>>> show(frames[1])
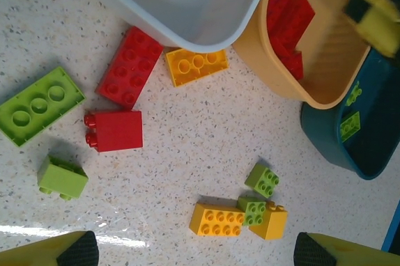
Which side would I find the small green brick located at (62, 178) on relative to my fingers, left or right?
Left
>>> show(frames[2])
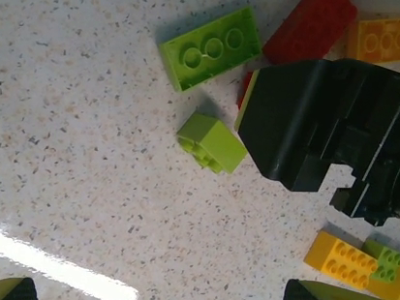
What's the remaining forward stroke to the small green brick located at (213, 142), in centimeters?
About 13.7 cm
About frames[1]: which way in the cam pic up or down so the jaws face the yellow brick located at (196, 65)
Up
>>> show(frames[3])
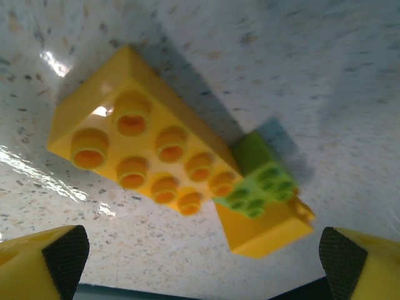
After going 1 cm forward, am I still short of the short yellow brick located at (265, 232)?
Yes
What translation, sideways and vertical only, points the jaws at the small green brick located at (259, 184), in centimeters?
2.3 cm to the right and 1.4 cm up
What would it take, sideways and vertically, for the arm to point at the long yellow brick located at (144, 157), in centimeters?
1.8 cm to the left and 3.6 cm up
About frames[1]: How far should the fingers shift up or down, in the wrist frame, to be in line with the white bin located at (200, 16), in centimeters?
6.7 cm up
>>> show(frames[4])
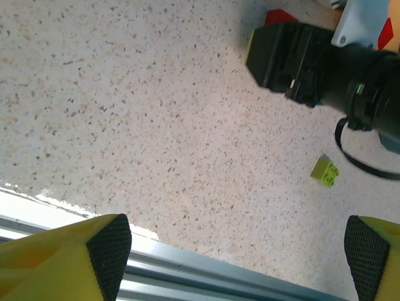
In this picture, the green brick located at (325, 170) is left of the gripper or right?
Right
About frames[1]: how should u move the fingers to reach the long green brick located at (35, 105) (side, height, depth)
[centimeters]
12.4 cm to the left, 0.7 cm up and 12.9 cm forward
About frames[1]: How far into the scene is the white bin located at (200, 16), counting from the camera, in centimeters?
About 26.6 cm
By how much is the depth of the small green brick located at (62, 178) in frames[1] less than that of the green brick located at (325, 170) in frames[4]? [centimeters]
20.0 cm
